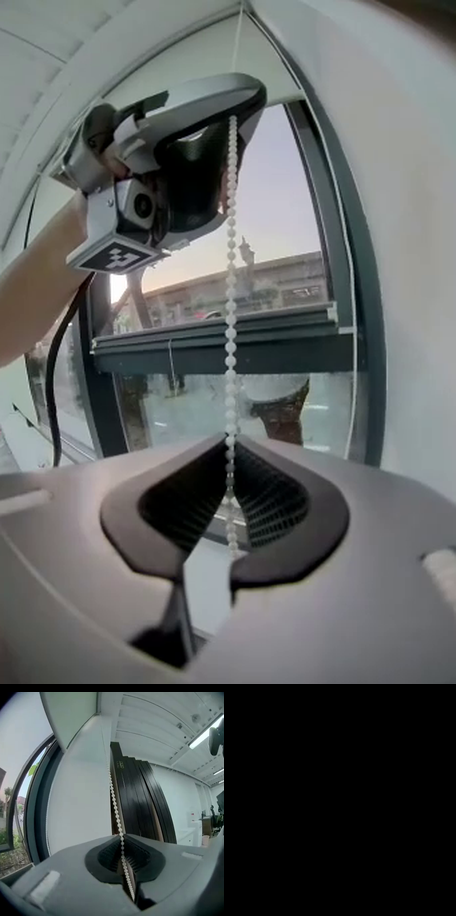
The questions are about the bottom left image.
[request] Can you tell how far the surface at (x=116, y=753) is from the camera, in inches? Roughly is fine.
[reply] 13 in
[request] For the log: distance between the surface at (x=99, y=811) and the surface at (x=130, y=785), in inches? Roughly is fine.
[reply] 7 in
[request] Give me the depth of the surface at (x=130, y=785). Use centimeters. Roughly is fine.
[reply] 29 cm
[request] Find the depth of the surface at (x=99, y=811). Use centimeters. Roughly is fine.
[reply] 21 cm
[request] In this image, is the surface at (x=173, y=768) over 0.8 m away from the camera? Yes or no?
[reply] yes
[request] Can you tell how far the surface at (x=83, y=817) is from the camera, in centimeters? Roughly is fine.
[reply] 20 cm
